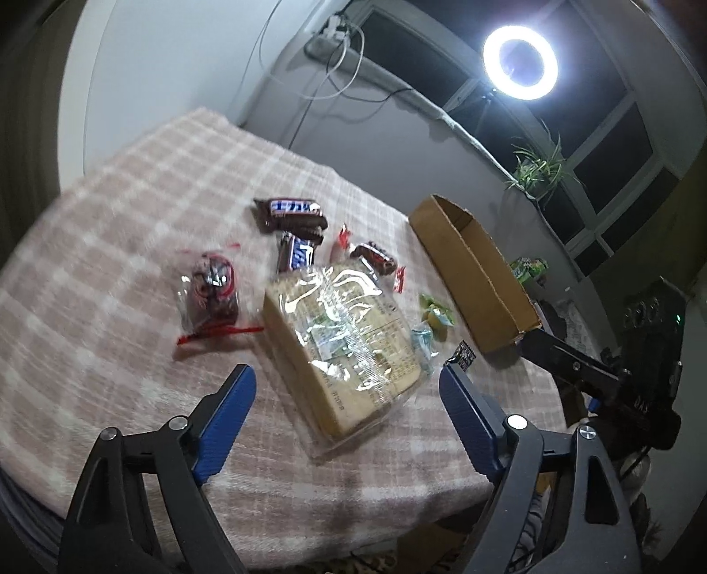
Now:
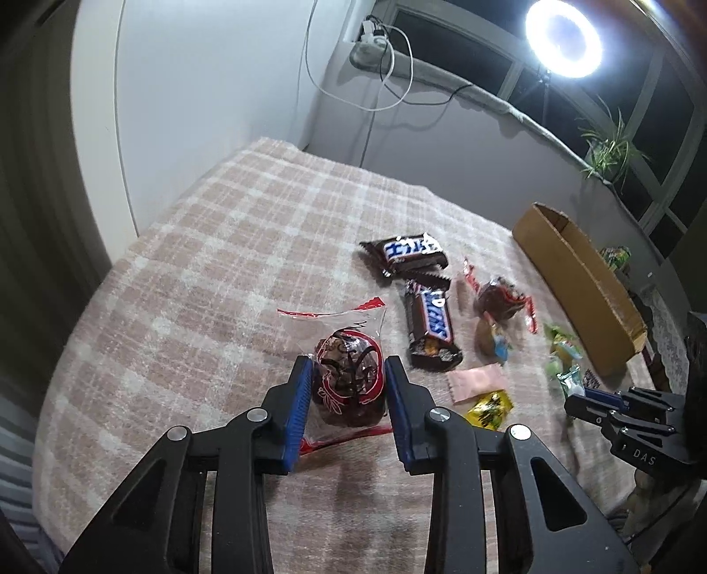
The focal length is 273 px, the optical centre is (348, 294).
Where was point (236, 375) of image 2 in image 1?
[135, 277]
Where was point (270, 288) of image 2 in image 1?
[173, 222]
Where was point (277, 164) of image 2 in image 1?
[205, 131]
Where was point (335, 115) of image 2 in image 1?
[276, 98]
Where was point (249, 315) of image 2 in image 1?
[154, 237]
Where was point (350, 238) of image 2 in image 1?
[248, 196]
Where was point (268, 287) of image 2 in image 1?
[173, 221]
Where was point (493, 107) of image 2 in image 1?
[427, 112]
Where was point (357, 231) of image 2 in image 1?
[255, 191]
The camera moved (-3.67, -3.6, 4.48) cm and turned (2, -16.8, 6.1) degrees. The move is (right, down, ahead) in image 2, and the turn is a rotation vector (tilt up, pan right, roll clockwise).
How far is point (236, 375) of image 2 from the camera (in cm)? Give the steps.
Same point in image 1: (135, 277)
Lens distortion: too large to triangulate
Depth ~ 13.2 cm
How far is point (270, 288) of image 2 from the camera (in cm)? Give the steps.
Same point in image 1: (173, 222)
Lens distortion: too large to triangulate
Depth ~ 17.4 cm
